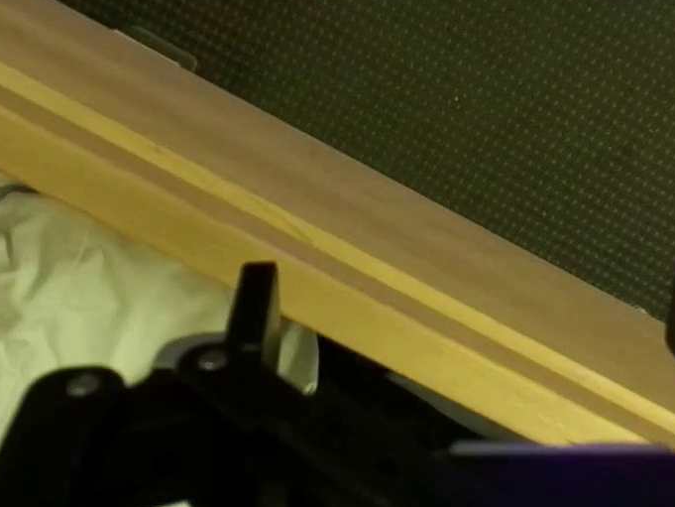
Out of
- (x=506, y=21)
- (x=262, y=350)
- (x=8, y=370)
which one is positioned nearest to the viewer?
(x=262, y=350)

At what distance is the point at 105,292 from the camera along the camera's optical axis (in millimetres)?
290

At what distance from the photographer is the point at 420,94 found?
143.3 centimetres

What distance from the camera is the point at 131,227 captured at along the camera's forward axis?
8.69 inches

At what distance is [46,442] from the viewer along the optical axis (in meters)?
0.096

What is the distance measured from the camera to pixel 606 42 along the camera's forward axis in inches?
54.32

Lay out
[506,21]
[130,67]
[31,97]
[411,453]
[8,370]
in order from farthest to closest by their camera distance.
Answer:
[506,21] > [130,67] > [8,370] > [31,97] > [411,453]

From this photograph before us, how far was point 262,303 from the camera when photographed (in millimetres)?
135

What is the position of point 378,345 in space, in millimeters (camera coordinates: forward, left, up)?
(229, -13, -29)

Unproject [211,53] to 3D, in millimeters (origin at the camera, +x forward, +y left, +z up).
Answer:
(1426, 249, 397)

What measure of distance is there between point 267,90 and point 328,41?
6.19 inches

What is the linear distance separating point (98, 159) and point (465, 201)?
133.0 cm

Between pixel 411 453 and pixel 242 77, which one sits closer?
pixel 411 453

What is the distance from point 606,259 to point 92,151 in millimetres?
1453

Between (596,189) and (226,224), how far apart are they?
4.534 ft

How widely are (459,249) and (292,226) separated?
11.9 cm

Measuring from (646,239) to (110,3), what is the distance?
3.878 feet

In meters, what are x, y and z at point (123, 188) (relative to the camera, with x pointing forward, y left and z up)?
(0.217, 0.064, 0.020)

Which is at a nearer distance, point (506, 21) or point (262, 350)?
point (262, 350)

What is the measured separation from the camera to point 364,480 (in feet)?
0.273

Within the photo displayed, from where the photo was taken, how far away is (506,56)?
4.589 feet

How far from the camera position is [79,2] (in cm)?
140.3

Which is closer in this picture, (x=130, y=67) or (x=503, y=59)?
(x=130, y=67)
